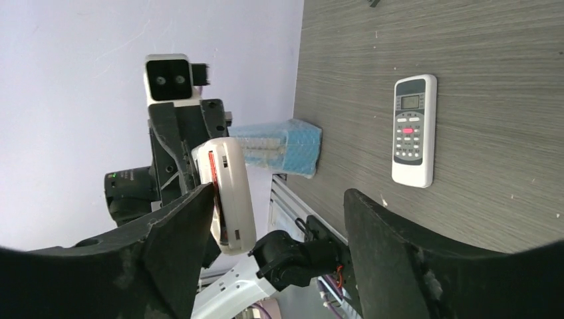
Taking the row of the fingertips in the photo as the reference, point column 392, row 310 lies below it.
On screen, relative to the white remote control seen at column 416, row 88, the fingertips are lower.
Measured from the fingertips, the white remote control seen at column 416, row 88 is 268 millimeters away.
